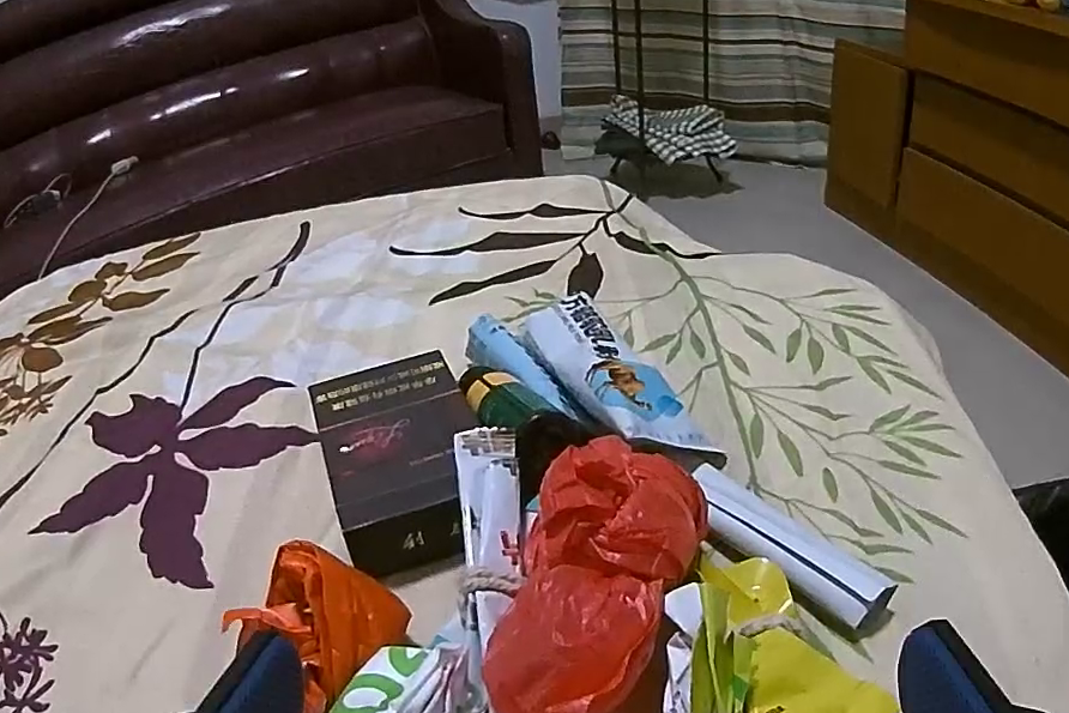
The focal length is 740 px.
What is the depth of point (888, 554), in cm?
21.7
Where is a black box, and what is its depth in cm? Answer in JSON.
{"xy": [391, 421], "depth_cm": 25.0}
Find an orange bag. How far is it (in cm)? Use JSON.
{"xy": [337, 615], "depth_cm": 17.5}
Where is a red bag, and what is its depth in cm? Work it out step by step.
Position in the image: (623, 524)
Endpoints: (526, 567), (660, 620)
Size in pixels = sqrt((660 - 526)^2 + (620 - 567)^2) = 144 px
True size: about 3.5 cm
Depth = focal length * true size / size in pixels = 740 * 3.5 / 144 = 18.0 cm
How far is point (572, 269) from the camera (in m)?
0.400
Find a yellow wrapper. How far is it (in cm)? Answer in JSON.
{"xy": [810, 707], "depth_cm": 15.4}
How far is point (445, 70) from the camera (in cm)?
194.5
